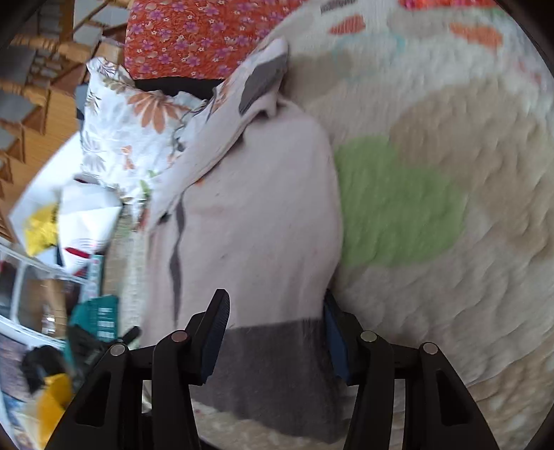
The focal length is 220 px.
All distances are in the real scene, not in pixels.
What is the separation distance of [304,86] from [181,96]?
0.399 meters

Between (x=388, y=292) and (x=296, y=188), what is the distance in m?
0.101

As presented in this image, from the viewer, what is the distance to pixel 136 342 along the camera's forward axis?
29.9cm

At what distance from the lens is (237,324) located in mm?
154

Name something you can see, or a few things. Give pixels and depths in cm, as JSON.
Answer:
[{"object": "grey cuff", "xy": [264, 82], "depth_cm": 22.7}, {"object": "floral pillow", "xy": [133, 128], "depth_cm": 43.0}, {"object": "teal box", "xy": [97, 312], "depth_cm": 57.0}]

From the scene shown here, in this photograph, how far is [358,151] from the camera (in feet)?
0.473

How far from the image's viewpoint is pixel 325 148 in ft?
0.519

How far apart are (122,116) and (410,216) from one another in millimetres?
623

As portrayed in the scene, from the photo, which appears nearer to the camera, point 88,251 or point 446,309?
point 446,309

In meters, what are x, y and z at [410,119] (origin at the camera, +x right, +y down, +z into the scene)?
(0.093, -0.076, 0.119)

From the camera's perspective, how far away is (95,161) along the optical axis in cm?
51.8

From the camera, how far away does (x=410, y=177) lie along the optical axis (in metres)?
0.111

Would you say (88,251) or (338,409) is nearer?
(338,409)

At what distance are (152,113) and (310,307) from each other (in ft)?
1.798

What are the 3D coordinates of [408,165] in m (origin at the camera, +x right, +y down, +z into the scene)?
(0.081, -0.037, 0.114)

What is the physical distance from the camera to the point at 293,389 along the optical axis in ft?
0.350

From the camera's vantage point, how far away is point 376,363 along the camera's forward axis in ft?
0.189

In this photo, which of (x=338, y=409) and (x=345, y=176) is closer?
(x=338, y=409)
